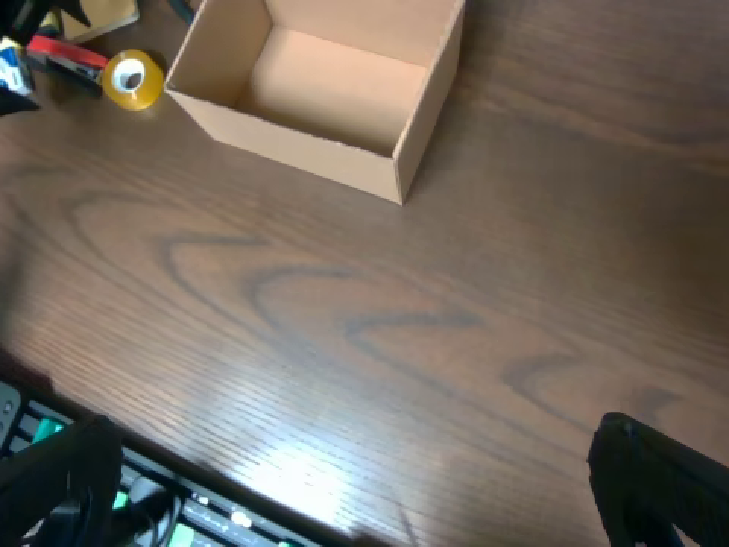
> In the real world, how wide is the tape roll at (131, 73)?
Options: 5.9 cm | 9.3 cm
5.9 cm
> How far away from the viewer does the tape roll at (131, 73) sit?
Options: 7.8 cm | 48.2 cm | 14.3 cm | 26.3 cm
48.2 cm
